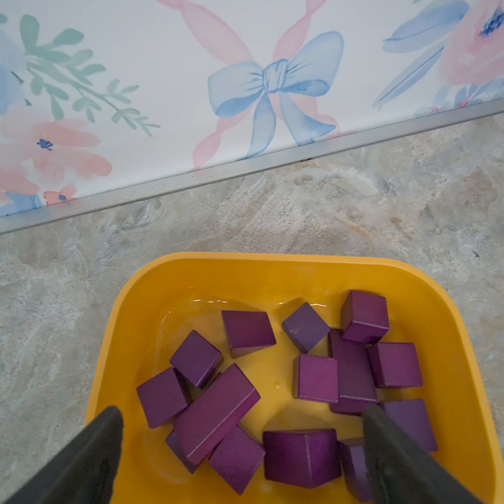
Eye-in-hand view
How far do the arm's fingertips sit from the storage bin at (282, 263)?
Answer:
Roughly 0.131m.
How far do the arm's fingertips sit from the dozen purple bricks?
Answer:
Roughly 0.160m.
